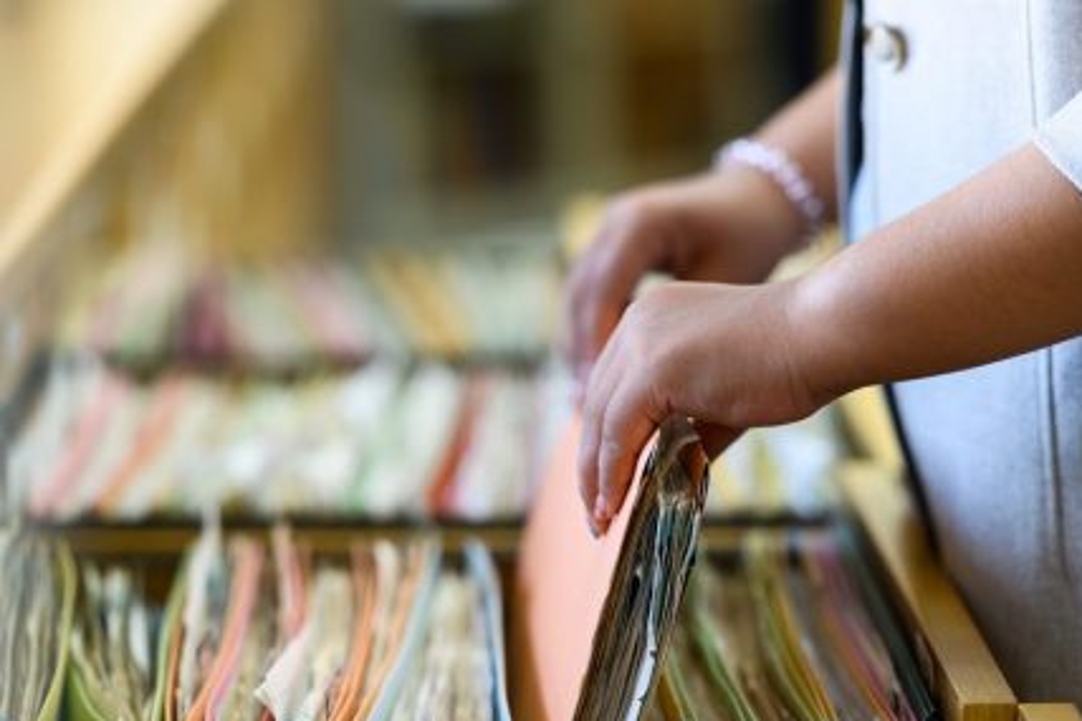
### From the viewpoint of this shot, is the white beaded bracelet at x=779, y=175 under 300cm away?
yes

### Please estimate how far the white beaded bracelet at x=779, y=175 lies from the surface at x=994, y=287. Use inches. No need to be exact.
16in

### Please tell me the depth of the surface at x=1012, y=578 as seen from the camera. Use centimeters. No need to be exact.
123cm

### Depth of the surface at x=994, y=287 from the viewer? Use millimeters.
1089mm

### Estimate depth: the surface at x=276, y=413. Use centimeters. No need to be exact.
177cm

